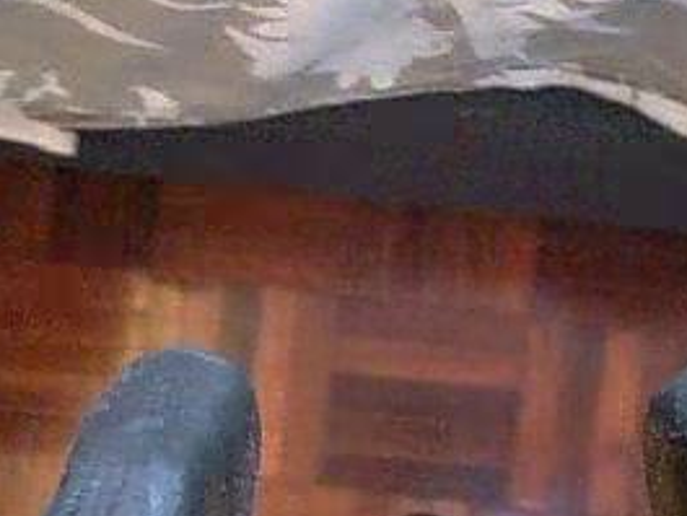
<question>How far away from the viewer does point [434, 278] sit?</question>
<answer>0.70 m, roughly.</answer>
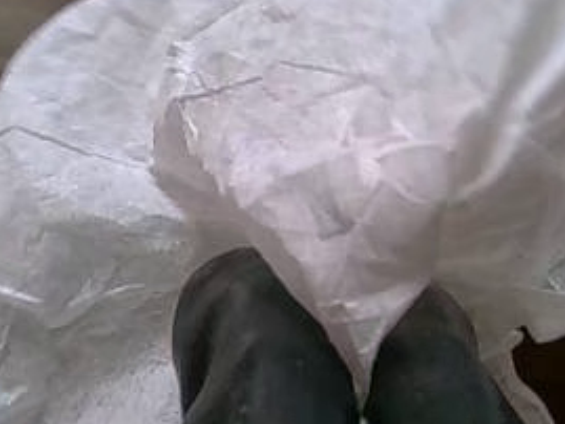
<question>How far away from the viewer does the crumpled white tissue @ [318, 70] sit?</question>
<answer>0.09 m, roughly.</answer>
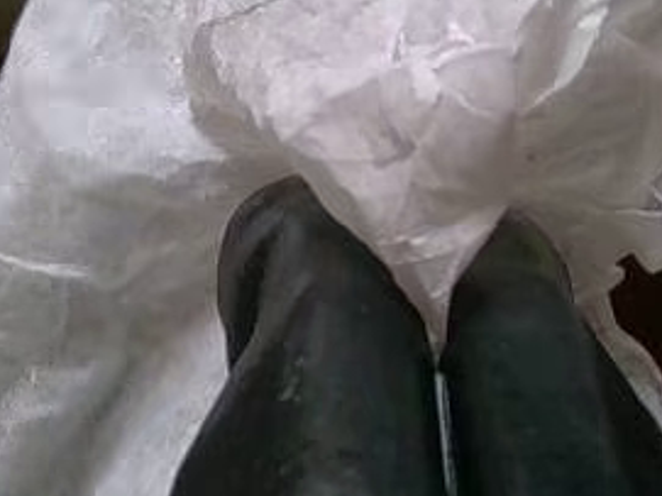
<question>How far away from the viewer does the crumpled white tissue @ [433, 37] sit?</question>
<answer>0.08 m, roughly.</answer>
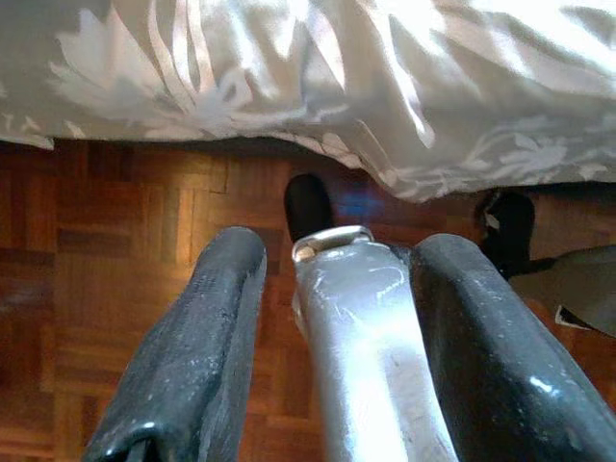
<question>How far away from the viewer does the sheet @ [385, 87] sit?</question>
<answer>0.22 m, roughly.</answer>
